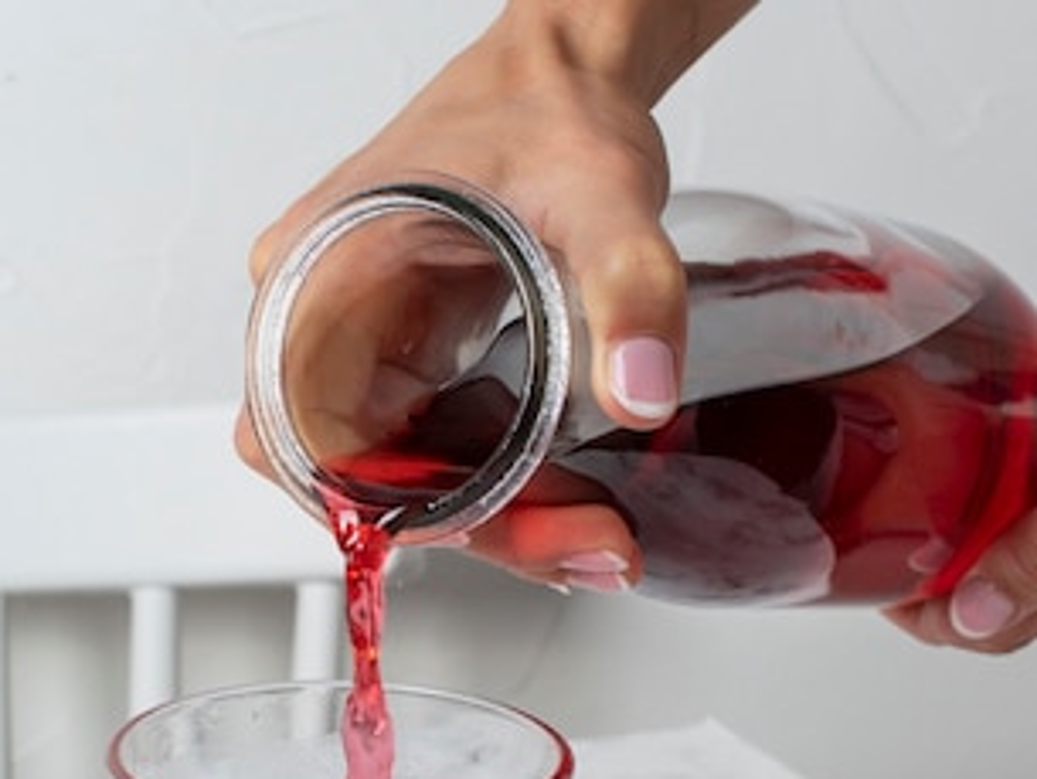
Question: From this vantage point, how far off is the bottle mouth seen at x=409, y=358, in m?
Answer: Looks like 0.75 m.

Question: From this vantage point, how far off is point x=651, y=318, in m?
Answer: Looks like 0.70 m.

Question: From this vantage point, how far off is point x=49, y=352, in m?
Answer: Looks like 1.28 m.

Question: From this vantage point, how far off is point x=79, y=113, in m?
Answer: Looks like 1.25 m.

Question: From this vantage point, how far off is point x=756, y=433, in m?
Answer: Looks like 0.77 m.

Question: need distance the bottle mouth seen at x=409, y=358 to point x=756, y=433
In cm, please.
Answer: My estimate is 7 cm.

